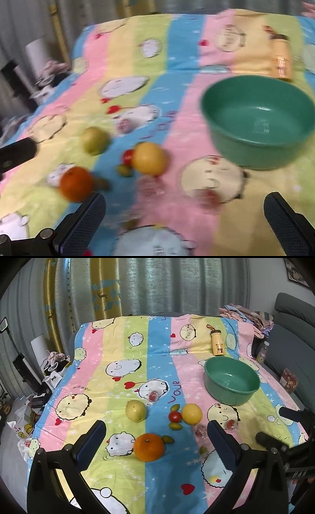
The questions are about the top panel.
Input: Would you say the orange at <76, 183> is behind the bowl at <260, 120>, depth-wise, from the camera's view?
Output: no
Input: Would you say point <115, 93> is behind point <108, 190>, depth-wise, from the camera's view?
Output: yes
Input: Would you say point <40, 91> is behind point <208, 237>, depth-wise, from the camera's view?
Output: yes
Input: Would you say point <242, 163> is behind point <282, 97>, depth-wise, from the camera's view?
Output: no
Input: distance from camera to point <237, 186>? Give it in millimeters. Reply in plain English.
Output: Point <237, 186> is at a depth of 251 mm.
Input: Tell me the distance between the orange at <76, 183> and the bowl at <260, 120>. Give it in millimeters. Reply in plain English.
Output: The 3D distance between the orange at <76, 183> and the bowl at <260, 120> comes to 363 mm.
